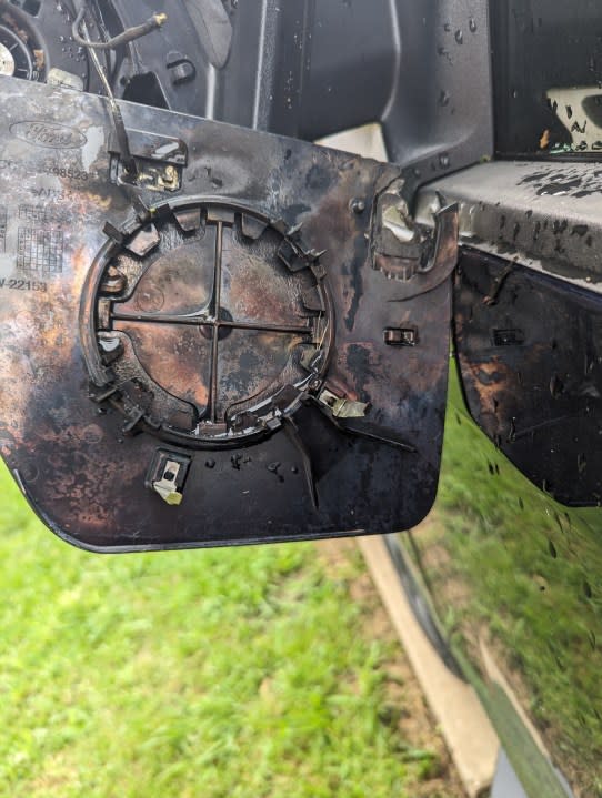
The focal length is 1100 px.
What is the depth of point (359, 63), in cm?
52.9
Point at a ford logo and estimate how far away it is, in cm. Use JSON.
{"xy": [48, 134], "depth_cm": 40.1}
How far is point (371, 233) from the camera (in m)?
0.446
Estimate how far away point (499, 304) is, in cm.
44.7
